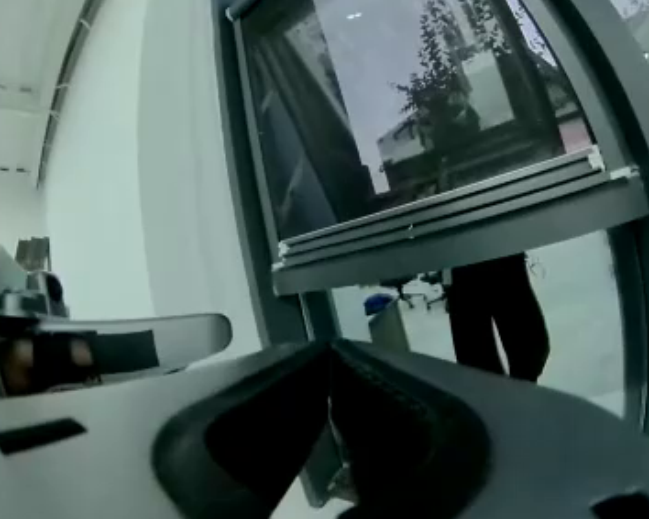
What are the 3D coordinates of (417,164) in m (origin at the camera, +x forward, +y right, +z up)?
(0.481, 0.175, 0.175)

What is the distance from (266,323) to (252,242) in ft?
0.64

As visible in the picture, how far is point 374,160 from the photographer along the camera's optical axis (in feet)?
1.73

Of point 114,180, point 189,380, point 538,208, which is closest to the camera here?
point 189,380

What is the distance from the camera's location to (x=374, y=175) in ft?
1.75

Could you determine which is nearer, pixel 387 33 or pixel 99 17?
pixel 387 33

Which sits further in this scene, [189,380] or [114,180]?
[114,180]

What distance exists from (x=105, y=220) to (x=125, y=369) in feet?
2.39

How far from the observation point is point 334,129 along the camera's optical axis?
0.56 meters

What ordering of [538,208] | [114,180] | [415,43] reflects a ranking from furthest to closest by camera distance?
[114,180] > [415,43] > [538,208]

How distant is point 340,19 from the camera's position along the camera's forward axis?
49.7 cm

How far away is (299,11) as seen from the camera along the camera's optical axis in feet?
1.80

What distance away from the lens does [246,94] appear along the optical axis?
0.65m

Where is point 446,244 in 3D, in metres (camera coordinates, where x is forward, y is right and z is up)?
(0.451, 0.207, 0.020)

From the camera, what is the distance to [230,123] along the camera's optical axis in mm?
639

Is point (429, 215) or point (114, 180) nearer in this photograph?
point (429, 215)

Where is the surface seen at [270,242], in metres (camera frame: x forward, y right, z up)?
(0.667, -0.131, 0.038)

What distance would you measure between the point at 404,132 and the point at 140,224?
1.765ft

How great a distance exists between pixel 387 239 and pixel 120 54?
897mm

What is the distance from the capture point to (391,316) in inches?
57.31

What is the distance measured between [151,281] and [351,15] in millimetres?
712

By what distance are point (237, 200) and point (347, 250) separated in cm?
30.1

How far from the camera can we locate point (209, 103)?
0.62m
